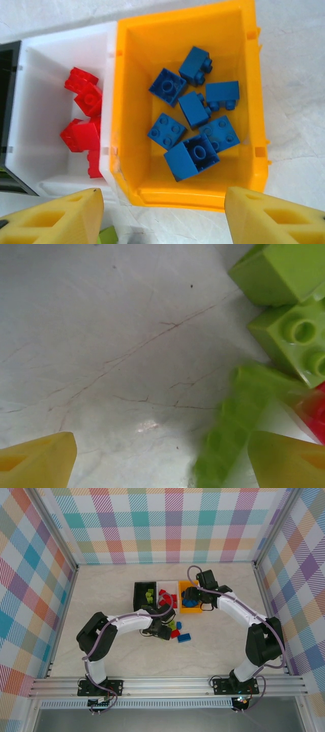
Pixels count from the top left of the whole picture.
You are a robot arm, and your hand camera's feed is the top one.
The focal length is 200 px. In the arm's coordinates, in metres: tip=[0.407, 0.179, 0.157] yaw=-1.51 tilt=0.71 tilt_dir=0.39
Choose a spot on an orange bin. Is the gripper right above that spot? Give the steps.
Orange bin: at (120, 102)
Going straight down, the gripper lands at: (193, 179)
Error right in the picture ≈ -0.054 m
Error up in the picture ≈ 0.069 m
Picture right, in the arm's axes = (cos(yaw), sin(yaw)) = (cos(-1.51), sin(-1.51)) = (0.061, -0.998)
Picture up, in the arm's axes = (-sin(yaw), cos(yaw)) = (0.998, 0.061)
Move = error right * picture right + error up * picture up = -0.054 * (0.061, -0.998) + 0.069 * (0.998, 0.061) = (0.066, 0.058) m
New position = tip + move = (0.407, 0.179) + (0.066, 0.058) = (0.473, 0.237) m
Length of the move = sqrt(0.066^2 + 0.058^2) = 0.088 m
Lined up (within 0.02 m)? 0.088 >= 0.02, so no
